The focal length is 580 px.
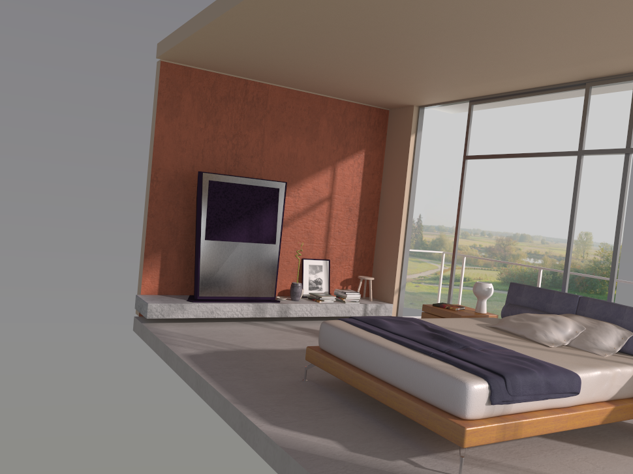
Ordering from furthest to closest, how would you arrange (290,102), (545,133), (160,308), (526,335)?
(545,133), (290,102), (160,308), (526,335)

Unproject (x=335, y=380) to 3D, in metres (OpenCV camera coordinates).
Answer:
(0.17, 1.31, 5.27)

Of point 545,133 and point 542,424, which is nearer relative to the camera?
point 542,424

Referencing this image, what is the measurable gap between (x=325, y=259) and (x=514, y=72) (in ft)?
12.1

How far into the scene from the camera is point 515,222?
79.9 ft

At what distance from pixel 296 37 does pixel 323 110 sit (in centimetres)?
268

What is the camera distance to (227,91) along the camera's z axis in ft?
24.5

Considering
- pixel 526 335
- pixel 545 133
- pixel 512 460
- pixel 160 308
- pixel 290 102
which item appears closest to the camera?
pixel 512 460

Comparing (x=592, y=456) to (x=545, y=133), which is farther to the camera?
(x=545, y=133)

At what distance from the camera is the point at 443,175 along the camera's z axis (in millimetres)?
24791

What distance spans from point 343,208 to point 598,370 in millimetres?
4813

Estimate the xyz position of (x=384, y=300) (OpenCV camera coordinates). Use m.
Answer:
(1.00, 0.95, 8.62)

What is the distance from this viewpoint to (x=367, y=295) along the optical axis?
29.2 feet

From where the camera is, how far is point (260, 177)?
782cm

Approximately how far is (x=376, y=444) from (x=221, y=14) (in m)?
3.79

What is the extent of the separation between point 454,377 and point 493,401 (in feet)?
0.90

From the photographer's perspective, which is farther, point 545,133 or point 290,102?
point 545,133

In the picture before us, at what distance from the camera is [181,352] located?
5.70 m

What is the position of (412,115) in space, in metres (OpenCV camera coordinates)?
(1.37, -1.74, 8.32)

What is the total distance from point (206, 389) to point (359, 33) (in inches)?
135

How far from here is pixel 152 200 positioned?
712 cm

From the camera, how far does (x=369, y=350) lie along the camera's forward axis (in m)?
4.42

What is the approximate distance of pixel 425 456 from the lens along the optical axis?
3.76 metres
